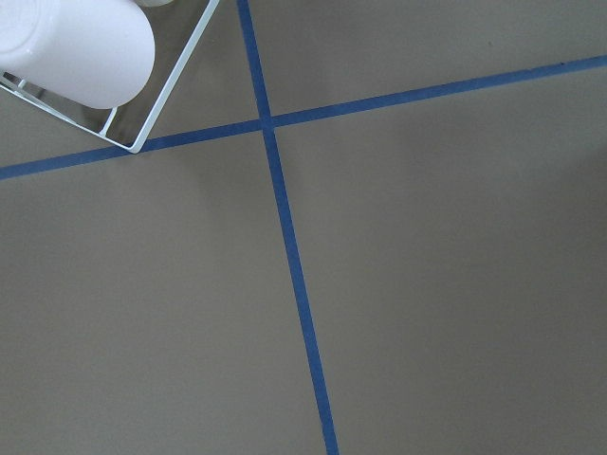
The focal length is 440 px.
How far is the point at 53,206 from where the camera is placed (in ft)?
1.19

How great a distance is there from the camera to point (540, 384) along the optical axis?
14.64 inches

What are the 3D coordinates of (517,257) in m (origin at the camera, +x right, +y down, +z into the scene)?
(0.182, 0.023, 0.377)

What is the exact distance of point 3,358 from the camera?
0.36 m

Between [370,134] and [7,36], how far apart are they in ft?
0.85

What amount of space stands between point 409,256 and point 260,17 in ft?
0.79

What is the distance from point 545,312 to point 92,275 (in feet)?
1.25

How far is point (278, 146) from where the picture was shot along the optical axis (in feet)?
1.23

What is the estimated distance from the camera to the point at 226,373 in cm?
36.3

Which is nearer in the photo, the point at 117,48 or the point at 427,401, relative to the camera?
the point at 117,48

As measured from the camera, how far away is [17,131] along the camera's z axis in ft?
1.20

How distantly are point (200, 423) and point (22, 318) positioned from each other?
0.17 meters

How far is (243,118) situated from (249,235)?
3.90 inches

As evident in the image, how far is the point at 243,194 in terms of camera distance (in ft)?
1.22

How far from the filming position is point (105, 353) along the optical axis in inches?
14.17

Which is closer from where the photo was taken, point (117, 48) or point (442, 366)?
point (117, 48)

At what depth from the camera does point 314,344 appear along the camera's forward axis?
36.7cm

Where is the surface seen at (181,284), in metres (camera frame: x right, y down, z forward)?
(-0.101, 0.045, 0.365)

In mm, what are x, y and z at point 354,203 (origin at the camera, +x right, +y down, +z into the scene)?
(43, -23, 374)

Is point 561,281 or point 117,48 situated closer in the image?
point 117,48

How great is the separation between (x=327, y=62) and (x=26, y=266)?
30.4 cm
